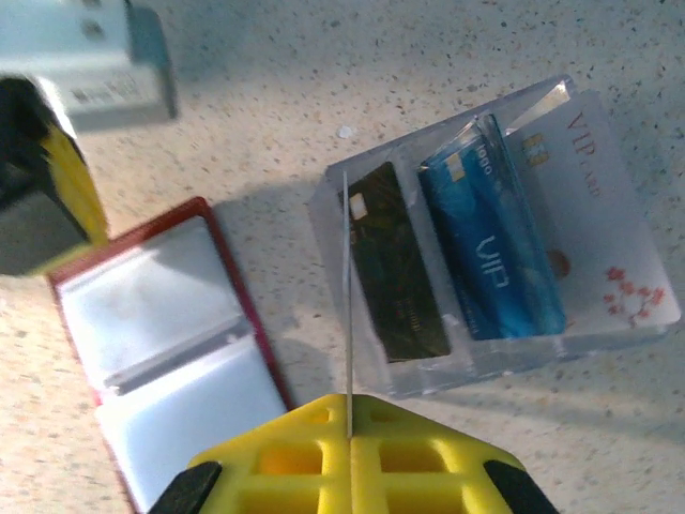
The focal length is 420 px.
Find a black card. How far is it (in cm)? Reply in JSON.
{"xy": [396, 268], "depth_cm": 18.3}
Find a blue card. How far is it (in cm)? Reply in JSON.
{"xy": [492, 252], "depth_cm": 16.4}
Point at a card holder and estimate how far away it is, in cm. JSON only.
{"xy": [161, 343], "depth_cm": 22.2}
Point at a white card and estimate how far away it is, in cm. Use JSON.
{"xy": [594, 214], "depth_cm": 15.1}
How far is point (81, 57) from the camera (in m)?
0.126
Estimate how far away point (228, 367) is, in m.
0.217
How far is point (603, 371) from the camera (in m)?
0.203
